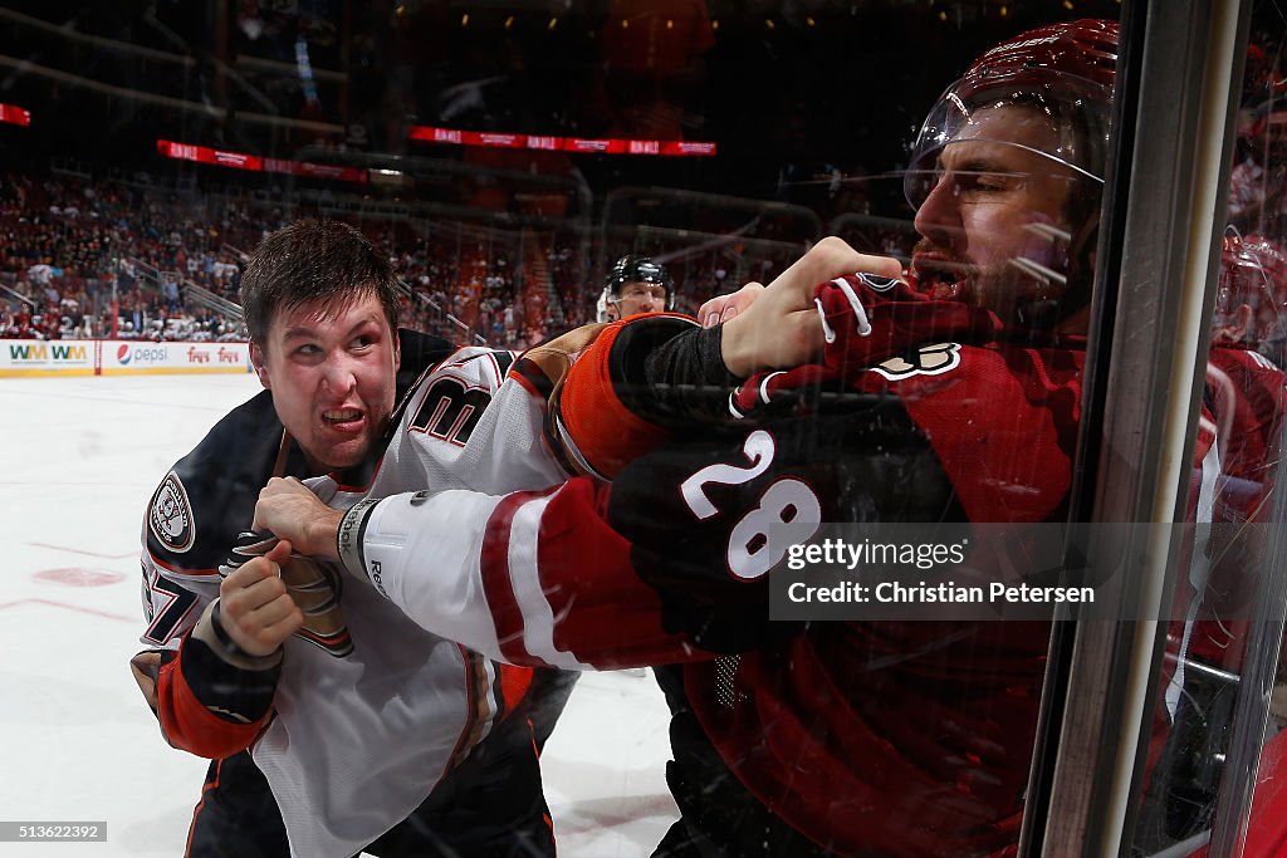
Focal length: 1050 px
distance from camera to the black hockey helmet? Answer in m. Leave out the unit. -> 3.46
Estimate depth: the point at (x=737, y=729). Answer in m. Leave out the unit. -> 3.74
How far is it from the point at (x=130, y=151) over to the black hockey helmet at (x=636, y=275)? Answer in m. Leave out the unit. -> 1.75
